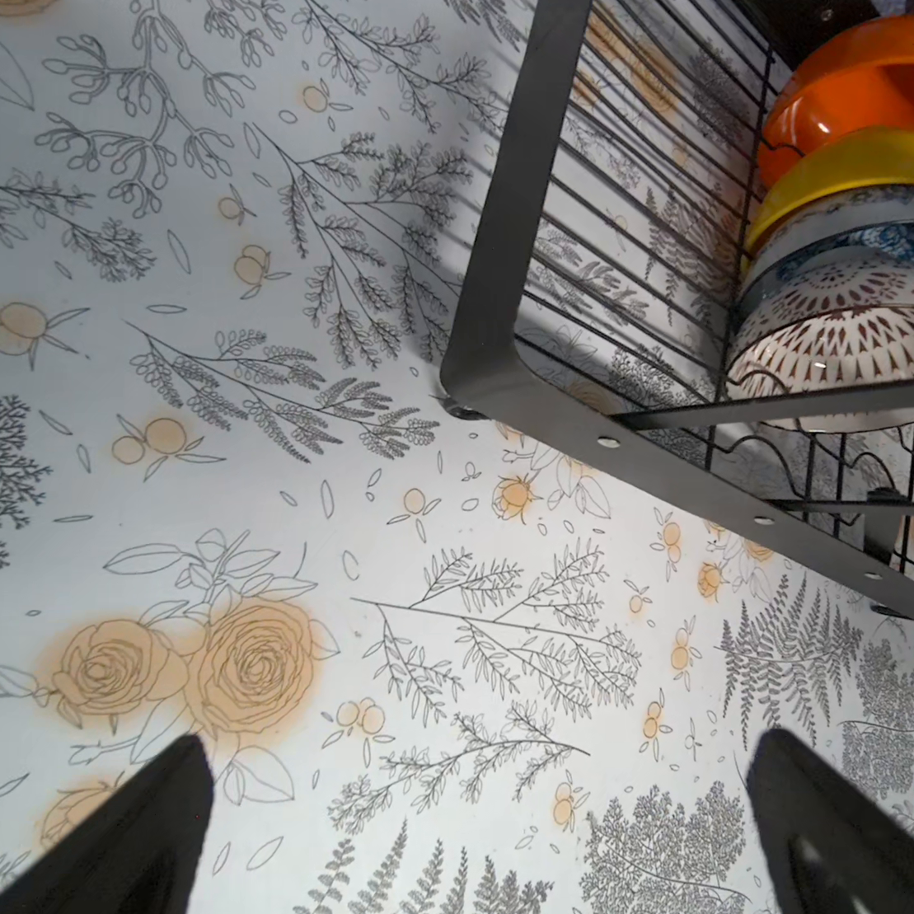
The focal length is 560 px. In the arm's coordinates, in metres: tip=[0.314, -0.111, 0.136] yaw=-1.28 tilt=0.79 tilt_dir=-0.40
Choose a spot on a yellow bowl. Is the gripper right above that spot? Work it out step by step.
Yellow bowl: pixel (882, 154)
Spot straight below the gripper: (293, 632)
Offset right in the image ≈ 0.226 m
Offset up in the image ≈ 0.186 m
Image right, in the arm's axes = (cos(yaw), sin(yaw)) = (cos(-1.28), sin(-1.28)) = (0.287, -0.958)
Image up, in the arm's axes = (-sin(yaw), cos(yaw)) = (0.958, 0.287)
Move = offset right × image right + offset up × image up = 0.226 × (0.287, -0.958) + 0.186 × (0.958, 0.287) = (0.243, -0.163) m
Goal = tip + move = (0.314, -0.111) + (0.243, -0.163) = (0.557, -0.274) m
Length of the move = √(0.243² + (-0.163)²) = 0.293 m
Lined up (within 0.02 m)? 0.293 ≥ 0.02, so no
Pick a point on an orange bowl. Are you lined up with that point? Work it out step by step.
Orange bowl: pixel (904, 72)
Spot straight below the gripper: (293, 632)
Offset right in the image ≈ 0.272 m
Offset up in the image ≈ 0.245 m
Image right, in the arm's axes = (cos(yaw), sin(yaw)) = (cos(-1.28), sin(-1.28)) = (0.287, -0.958)
Image up, in the arm's axes = (-sin(yaw), cos(yaw)) = (0.958, 0.287)
Move = offset right × image right + offset up × image up = 0.272 × (0.287, -0.958) + 0.245 × (0.958, 0.287) = (0.313, -0.190) m
Goal = tip + move = (0.314, -0.111) + (0.313, -0.190) = (0.627, -0.301) m
Length of the move = √(0.313² + (-0.190)²) = 0.366 m
Lined up (within 0.02 m)? 0.366 ≥ 0.02, so no
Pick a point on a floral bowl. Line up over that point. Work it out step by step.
Floral bowl: pixel (871, 319)
Spot straight below the gripper: (293, 632)
Offset right in the image ≈ 0.213 m
Offset up in the image ≈ 0.114 m
Image right, in the arm's axes = (cos(yaw), sin(yaw)) = (cos(-1.28), sin(-1.28)) = (0.287, -0.958)
Image up, in the arm's axes = (-sin(yaw), cos(yaw)) = (0.958, 0.287)
Move = offset right × image right + offset up × image up = 0.213 × (0.287, -0.958) + 0.114 × (0.958, 0.287) = (0.170, -0.171) m
Goal = tip + move = (0.314, -0.111) + (0.170, -0.171) = (0.484, -0.282) m
Length of the move = √(0.170² + (-0.171)²) = 0.241 m
Lined up already (within 0.02 m)? 0.241 ≥ 0.02, so no
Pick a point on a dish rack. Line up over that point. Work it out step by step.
Dish rack: pixel (667, 44)
Spot straight below the gripper: (293, 632)
Offset right in the image ≈ 0.198 m
Offset up in the image ≈ 0.287 m
Image right, in the arm's axes = (cos(yaw), sin(yaw)) = (cos(-1.28), sin(-1.28)) = (0.287, -0.958)
Image up, in the arm's axes = (-sin(yaw), cos(yaw)) = (0.958, 0.287)
Move = offset right × image right + offset up × image up = 0.198 × (0.287, -0.958) + 0.287 × (0.958, 0.287) = (0.332, -0.107) m
Goal = tip + move = (0.314, -0.111) + (0.332, -0.107) = (0.646, -0.218) m
Length of the move = √(0.332² + (-0.107)²) = 0.349 m
Lined up already (within 0.02 m)? 0.349 ≥ 0.02, so no
